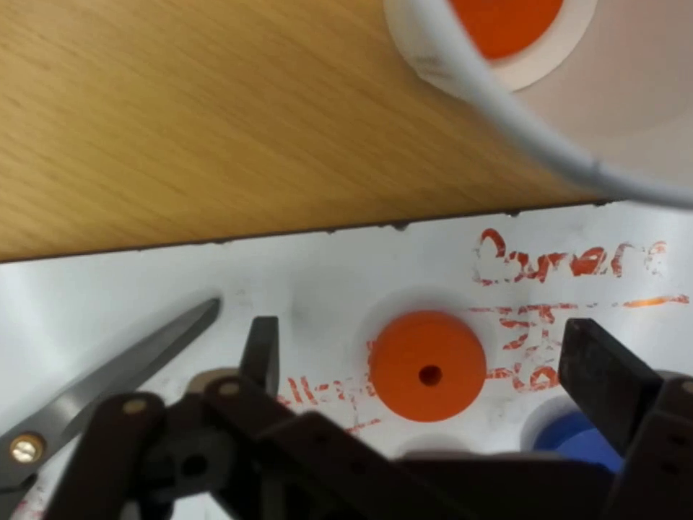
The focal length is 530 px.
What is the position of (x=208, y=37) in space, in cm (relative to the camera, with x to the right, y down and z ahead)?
(-4.1, -6.6, 15.5)

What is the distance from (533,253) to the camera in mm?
172

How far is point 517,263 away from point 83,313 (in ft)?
0.47

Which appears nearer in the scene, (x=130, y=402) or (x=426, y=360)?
(x=130, y=402)

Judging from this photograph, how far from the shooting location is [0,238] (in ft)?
0.55

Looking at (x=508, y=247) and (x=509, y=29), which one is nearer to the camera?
(x=509, y=29)

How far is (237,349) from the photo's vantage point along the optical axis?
0.17 metres

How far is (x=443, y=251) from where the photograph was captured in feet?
0.56

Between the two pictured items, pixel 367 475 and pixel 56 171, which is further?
pixel 56 171

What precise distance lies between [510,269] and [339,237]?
56mm

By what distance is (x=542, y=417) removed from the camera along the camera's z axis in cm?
18.8

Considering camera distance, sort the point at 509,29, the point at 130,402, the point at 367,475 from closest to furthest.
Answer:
the point at 367,475
the point at 130,402
the point at 509,29

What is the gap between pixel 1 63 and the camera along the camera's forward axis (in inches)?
6.04

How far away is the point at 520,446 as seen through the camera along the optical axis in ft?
0.63

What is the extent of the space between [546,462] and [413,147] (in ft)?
0.33

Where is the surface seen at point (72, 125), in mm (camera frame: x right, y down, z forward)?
(-84, -41, 159)

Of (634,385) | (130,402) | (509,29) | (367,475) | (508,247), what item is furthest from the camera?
(508,247)

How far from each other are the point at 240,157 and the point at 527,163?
3.57 inches

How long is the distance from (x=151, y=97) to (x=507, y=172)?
0.11 metres

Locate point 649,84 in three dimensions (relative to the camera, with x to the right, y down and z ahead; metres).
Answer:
(0.061, -0.036, 0.111)

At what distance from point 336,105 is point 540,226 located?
0.07m

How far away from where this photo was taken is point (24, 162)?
0.16 metres

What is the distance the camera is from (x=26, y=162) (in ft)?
0.53
